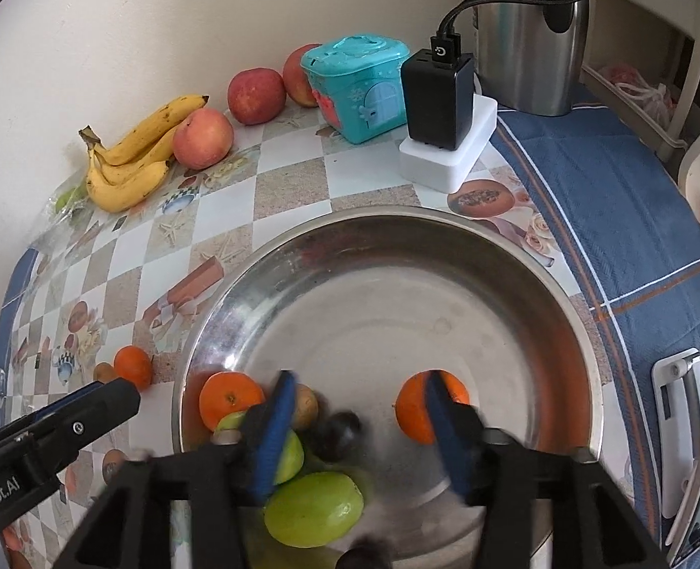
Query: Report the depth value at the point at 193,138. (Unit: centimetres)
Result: about 27.2 cm
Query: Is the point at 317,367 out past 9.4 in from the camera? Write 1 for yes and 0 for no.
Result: 0
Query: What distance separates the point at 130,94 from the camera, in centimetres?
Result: about 31.3 cm
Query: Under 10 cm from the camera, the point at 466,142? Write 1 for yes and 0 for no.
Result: 0
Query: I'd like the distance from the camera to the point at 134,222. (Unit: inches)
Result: about 12.0 in
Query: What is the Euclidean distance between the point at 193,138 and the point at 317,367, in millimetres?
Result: about 267 mm
